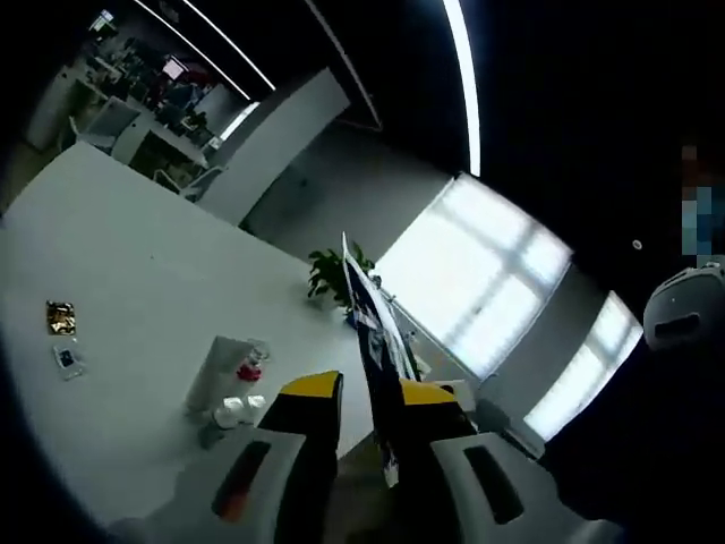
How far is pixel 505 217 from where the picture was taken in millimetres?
2365

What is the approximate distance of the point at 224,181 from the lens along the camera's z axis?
7.810 ft

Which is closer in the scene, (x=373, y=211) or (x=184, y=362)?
(x=184, y=362)

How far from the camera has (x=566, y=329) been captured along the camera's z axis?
177.9 cm

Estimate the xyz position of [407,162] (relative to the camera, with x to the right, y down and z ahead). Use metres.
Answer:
(0.542, -1.471, 2.970)

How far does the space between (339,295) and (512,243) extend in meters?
2.13

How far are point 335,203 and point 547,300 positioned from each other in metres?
2.86

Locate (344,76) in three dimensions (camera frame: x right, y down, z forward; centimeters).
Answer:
(-30.2, -265.3, 244.9)

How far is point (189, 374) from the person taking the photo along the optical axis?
30.3 centimetres

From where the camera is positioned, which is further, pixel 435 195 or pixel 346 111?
pixel 346 111

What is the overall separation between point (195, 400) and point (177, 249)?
52.1 cm

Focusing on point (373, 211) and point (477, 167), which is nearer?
point (477, 167)

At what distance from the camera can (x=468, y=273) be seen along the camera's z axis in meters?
2.39

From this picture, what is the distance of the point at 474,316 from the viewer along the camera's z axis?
225.1 centimetres

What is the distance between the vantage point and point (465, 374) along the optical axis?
209.5 centimetres

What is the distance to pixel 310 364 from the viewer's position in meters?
0.67

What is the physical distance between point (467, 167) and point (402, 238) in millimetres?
1282

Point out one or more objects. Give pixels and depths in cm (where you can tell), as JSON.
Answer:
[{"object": "sheet", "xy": [369, 323]}, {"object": "small gold packet", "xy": [61, 317]}, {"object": "green plant", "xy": [330, 275], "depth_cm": 110.4}, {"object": "little red-topped bottle", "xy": [250, 368], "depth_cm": 27.8}, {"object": "pale tube", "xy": [215, 368], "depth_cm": 22.4}, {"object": "white table", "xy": [124, 282]}]
